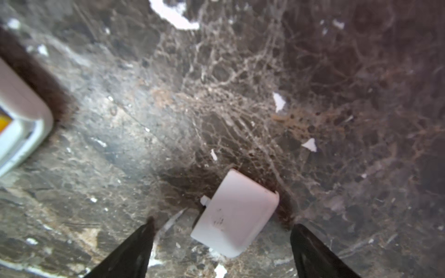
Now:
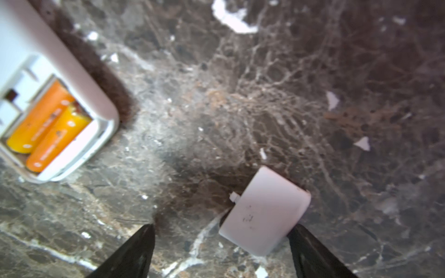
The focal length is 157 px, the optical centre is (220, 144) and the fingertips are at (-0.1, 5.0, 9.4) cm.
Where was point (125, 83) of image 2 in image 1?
[59, 79]
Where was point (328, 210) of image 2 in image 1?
[281, 209]
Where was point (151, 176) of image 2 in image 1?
[98, 179]
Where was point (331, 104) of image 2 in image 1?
[277, 105]
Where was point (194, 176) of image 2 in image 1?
[144, 178]
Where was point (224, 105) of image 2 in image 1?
[169, 105]
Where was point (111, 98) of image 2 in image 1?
[41, 95]
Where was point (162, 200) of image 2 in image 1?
[113, 203]
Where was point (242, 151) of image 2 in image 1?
[193, 152]
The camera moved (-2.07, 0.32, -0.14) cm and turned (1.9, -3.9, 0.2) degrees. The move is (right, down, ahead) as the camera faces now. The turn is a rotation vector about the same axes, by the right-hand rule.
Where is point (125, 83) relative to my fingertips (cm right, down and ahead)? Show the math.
Match in image 1: (59, 79)
Lens distortion: small
Without the rotation = (59, 79) rotated by (-1.9, 3.9, -0.2) degrees = (81, 89)
Disparity in x = 81 - 125 = -44 px
Pixels from centre = 81 - 220 = -139 px
Depth = (focal length × move right - pixels from centre × move ahead) / disparity = (157 × (-2.07) - (-139) × (-0.14)) / (-44) = (-324.99 - 19.46) / (-44) = -344.45 / (-44) = 7.8 cm
Right of the camera ≈ -4.8 cm
Down from the camera ≈ -2.9 cm
Offset = (right, down, depth) - fingertips = (-4.8, -2.9, 7.8) - (-0.1, 5.0, 9.4) = (-4.7, -7.9, -1.6) cm
Between the fingers? no
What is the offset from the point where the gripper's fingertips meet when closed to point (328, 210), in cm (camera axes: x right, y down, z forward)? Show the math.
Match in image 1: (281, 209)
Lens distortion: small
Without the rotation = (281, 209) rotated by (-1.9, 3.9, -0.2) degrees = (295, 217)
Disparity in x = 295 - 328 = -33 px
Pixels from centre = 295 - 220 = 75 px
Depth = (focal length × move right - pixels from centre × move ahead) / disparity = (157 × (-2.07) - 75 × (-0.14)) / (-33) = (-324.99 - (-10.5)) / (-33) = -314.49 / (-33) = 9.5 cm
Right of the camera ≈ 6.6 cm
Down from the camera ≈ 3.8 cm
Offset = (right, down, depth) - fingertips = (6.6, 3.8, 9.5) - (-0.1, 5.0, 9.4) = (6.7, -1.2, 0.1) cm
Between the fingers? no
